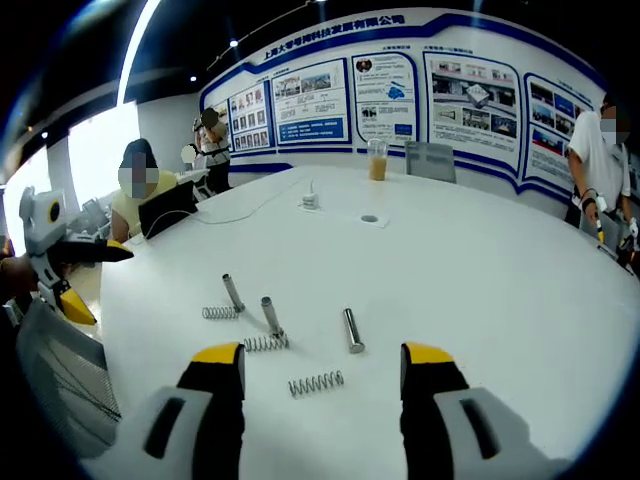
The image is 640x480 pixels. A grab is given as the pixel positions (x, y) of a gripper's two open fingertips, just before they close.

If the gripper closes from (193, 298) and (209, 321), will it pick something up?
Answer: No

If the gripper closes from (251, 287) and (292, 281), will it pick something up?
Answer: No

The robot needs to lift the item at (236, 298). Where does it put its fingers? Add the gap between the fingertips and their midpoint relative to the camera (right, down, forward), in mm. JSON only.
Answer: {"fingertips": [[226, 305], [239, 285]], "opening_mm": 40, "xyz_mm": [-119, 63, 254]}

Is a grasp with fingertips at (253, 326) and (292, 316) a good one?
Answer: Yes

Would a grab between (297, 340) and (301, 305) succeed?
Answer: No

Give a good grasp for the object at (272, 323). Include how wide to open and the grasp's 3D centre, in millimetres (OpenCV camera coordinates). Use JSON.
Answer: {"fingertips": [[251, 320], [294, 317]], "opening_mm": 50, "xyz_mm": [-56, 80, 217]}

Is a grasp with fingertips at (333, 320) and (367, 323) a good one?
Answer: Yes

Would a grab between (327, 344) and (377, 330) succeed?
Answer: Yes

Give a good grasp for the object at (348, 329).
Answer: [[326, 341], [374, 324]]

